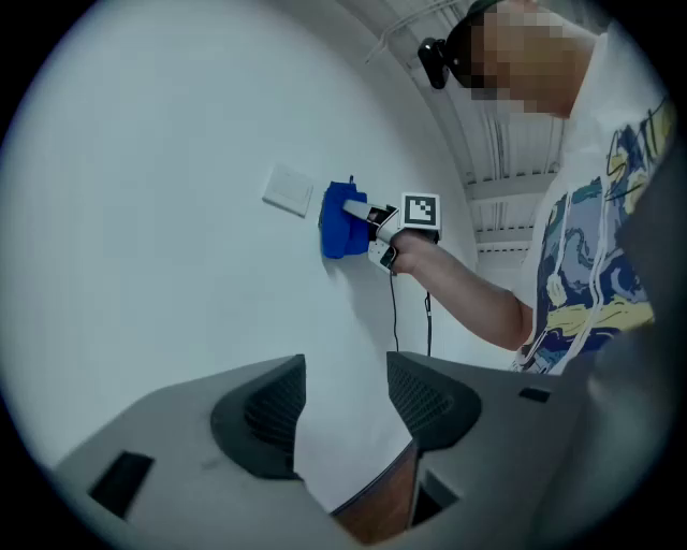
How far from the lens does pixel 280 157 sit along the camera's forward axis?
261 mm

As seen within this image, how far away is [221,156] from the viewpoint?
0.614ft

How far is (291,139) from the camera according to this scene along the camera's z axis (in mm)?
270

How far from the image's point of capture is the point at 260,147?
23.0cm

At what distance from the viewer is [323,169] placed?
333 millimetres

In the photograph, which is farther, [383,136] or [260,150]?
[383,136]

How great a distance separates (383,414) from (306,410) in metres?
0.381

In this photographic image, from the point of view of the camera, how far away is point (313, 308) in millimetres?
315

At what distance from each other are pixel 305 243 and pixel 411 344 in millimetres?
596

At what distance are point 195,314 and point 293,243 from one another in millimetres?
196

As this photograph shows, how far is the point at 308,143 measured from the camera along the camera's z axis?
11.79 inches

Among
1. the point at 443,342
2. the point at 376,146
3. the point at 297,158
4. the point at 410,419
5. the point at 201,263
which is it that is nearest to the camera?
the point at 410,419

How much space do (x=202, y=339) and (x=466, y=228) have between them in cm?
217.4

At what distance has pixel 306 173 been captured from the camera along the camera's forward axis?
303 mm

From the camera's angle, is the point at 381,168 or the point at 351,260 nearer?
the point at 351,260

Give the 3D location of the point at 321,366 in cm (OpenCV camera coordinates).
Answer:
(-4.9, 20.1, 32.1)

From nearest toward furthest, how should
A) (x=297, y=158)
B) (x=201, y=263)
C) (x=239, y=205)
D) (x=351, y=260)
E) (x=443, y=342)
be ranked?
(x=201, y=263)
(x=239, y=205)
(x=297, y=158)
(x=351, y=260)
(x=443, y=342)

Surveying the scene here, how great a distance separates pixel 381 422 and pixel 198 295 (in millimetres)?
706

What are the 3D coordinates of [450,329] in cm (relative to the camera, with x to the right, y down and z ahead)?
(73.9, 38.6, 97.9)

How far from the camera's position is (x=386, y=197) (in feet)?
1.686

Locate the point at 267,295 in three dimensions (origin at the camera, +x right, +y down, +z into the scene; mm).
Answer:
(-127, 37, 254)

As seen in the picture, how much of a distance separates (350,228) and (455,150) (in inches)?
87.67

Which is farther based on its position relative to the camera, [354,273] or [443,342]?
[443,342]
